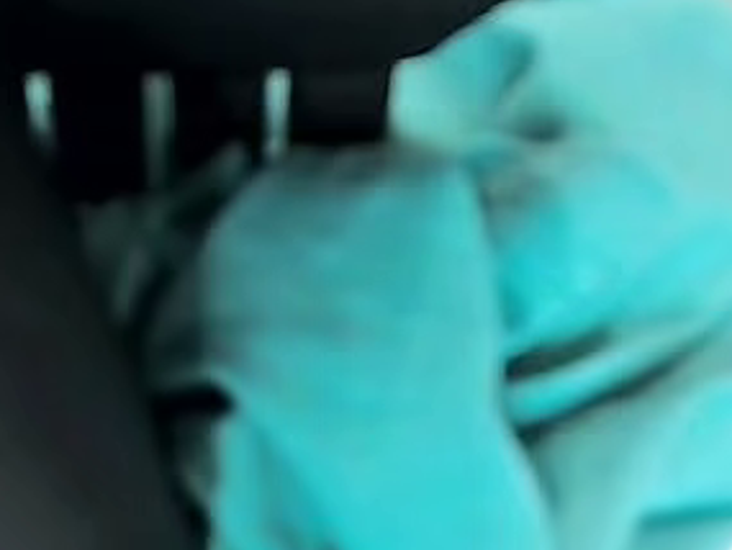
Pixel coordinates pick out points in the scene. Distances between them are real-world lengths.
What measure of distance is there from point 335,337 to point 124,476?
0.101 ft

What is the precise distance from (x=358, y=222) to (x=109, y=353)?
4.0cm

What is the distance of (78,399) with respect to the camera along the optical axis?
67 millimetres

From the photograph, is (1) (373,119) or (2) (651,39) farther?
(2) (651,39)

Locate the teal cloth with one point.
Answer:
(494, 463)

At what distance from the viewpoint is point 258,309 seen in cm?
9.5

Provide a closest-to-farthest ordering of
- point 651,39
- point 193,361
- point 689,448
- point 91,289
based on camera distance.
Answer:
point 91,289
point 193,361
point 689,448
point 651,39

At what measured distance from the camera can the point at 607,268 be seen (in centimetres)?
12.8

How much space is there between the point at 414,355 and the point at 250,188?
0.03 metres

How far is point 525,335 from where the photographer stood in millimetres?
119

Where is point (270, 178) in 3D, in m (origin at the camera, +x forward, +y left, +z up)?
(0.103, 0.013, 0.013)

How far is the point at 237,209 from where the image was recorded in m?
0.10

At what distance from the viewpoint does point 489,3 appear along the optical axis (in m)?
0.07

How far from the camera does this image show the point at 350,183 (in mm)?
103

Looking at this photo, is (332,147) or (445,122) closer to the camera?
(332,147)

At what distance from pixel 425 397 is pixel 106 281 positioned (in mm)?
42

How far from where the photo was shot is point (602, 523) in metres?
0.11

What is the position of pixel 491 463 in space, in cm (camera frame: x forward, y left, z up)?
(9.9, -1.4, -2.3)
